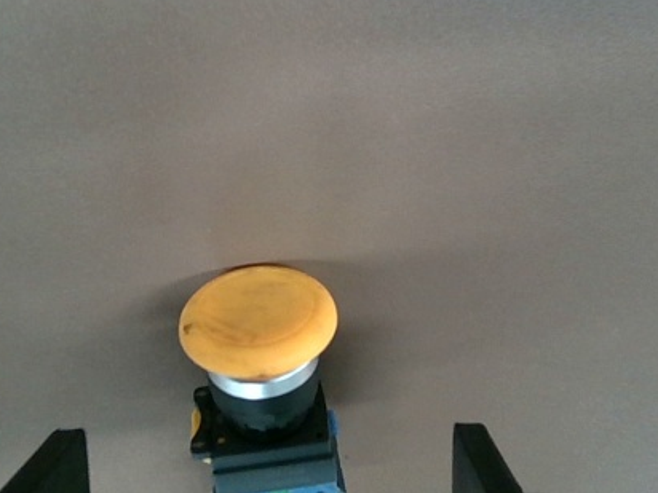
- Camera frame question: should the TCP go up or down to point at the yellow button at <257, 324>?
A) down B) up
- B
